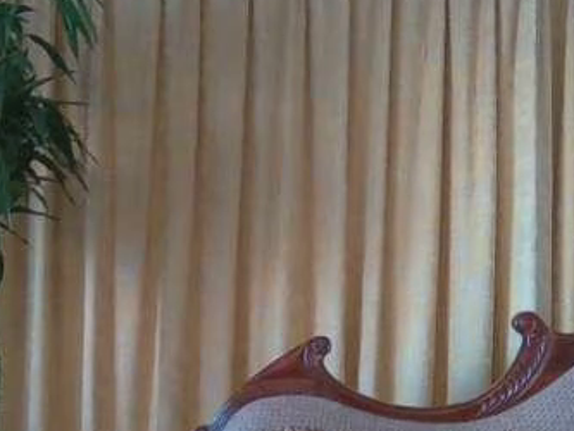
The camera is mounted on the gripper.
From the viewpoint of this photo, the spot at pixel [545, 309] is 7.6 ft away.
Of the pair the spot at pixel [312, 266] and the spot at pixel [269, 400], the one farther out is the spot at pixel [312, 266].
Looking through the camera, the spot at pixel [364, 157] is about 8.0 ft away.
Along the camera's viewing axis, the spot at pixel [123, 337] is 7.9 ft out.
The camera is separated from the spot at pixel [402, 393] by 7.6 ft.
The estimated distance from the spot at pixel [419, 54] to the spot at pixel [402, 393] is 3.9 ft.
